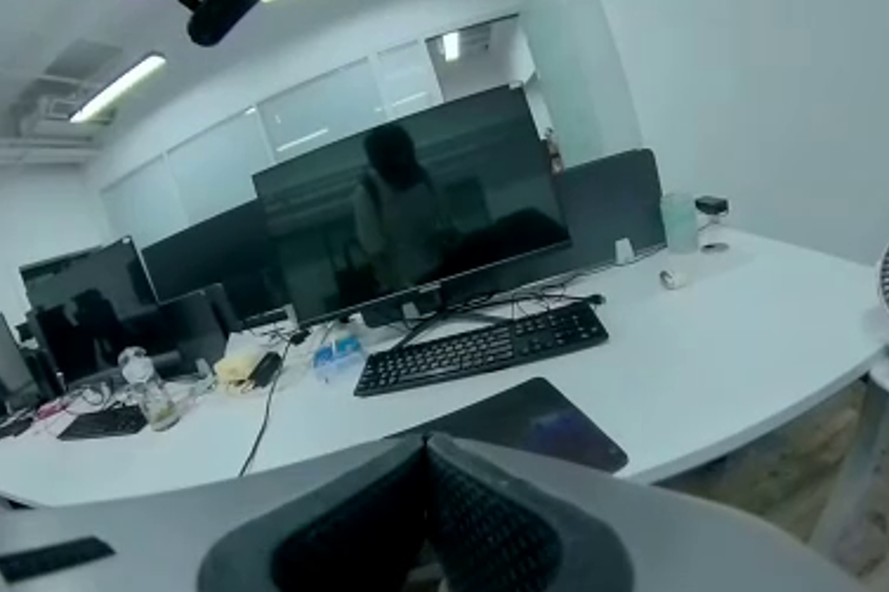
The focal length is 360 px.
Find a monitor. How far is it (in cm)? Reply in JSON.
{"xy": [411, 206], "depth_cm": 71.1}
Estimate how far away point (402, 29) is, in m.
2.788
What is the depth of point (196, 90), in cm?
291.3
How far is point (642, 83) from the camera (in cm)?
180.4
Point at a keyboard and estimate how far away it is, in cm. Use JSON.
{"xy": [482, 347], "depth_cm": 59.8}
